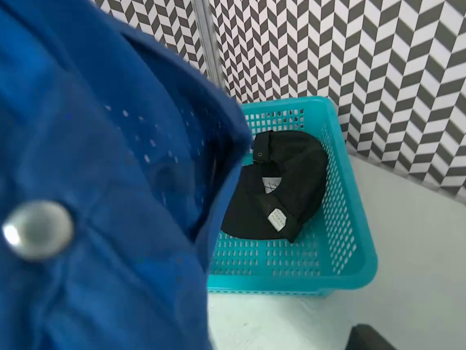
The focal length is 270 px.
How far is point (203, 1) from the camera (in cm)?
65.6
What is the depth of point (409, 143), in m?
0.441
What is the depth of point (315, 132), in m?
0.537
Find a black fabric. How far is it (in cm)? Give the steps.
Pixel: (288, 154)
Edge pixels: (262, 239), (301, 132)
Size in pixels = sqrt((301 - 262)**2 + (239 - 132)**2) = 114 px
Actual size ~ 19.1 cm
Depth = focal length * actual size / size in pixels = 270 * 19.1 / 114 = 45.2 cm
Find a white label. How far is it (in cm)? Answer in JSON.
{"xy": [277, 218], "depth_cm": 43.8}
